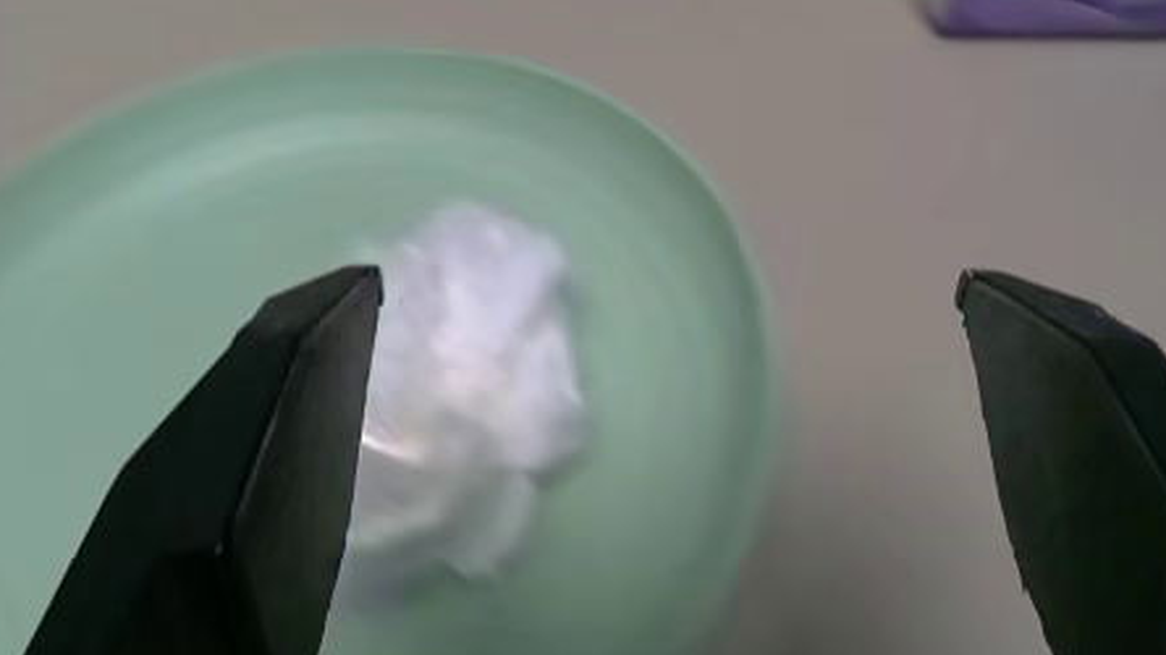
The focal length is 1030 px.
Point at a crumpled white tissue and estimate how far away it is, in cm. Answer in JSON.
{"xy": [480, 378], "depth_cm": 18.2}
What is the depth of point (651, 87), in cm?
28.7
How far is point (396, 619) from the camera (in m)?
0.179
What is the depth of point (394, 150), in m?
0.255
